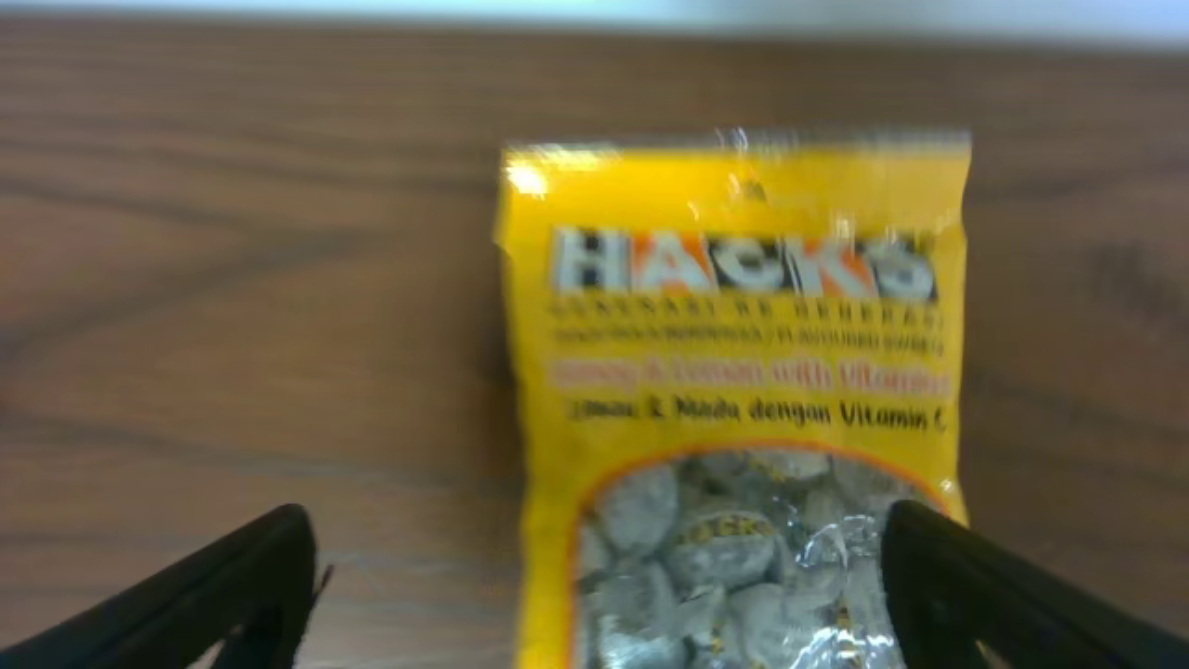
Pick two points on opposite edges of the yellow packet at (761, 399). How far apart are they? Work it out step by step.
Real size ≈ 9.5 cm
Endpoints: (522, 399), (957, 399)
Apparent size = 957 - 522 = 435 px
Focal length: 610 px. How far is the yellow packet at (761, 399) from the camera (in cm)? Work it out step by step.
Distance = focal length × real size / apparent size = 610 × 9.5 / 435 = 13.3 cm
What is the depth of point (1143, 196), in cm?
17.5
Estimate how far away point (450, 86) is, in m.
0.171
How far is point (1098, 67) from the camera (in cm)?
18.4
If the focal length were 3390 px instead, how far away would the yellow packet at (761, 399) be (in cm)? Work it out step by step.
Distance = focal length × real size / apparent size = 3390 × 9.5 / 435 = 74.0 cm
